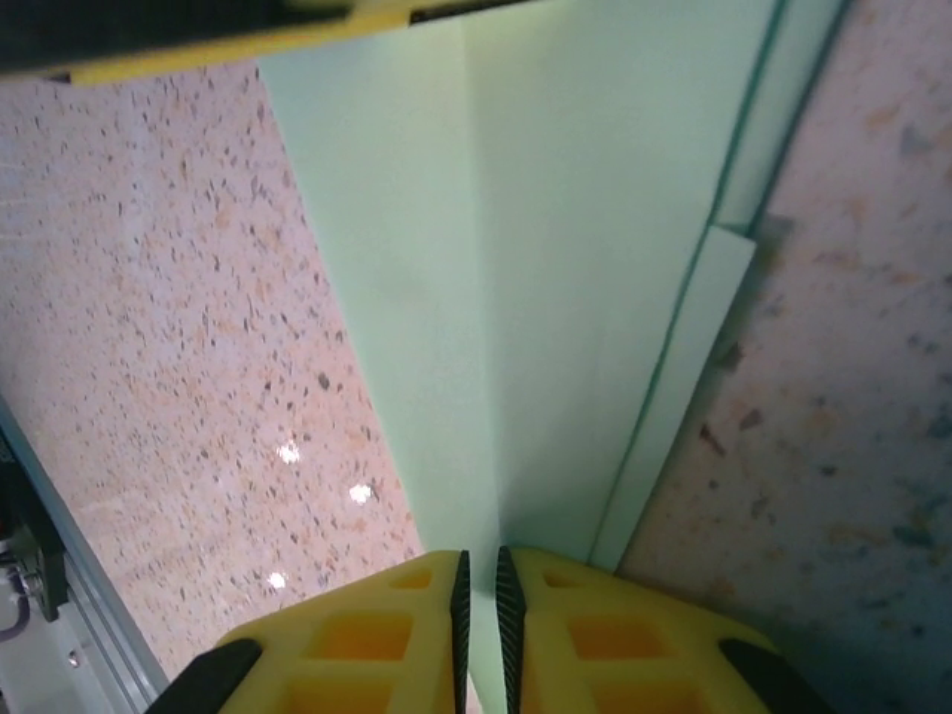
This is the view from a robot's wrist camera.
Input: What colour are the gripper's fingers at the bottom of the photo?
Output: The gripper's fingers are yellow with black tips.
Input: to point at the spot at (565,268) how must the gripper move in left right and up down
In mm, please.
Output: Right by 10 millimetres and up by 50 millimetres
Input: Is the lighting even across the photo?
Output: No, the left side is brighter with a few shiny reflections, while the lower right is in shadow.
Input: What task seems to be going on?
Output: The gripper seems to be handling or folding a pale green, paper-like item on a speckled surface, though the exact task isn't clear.
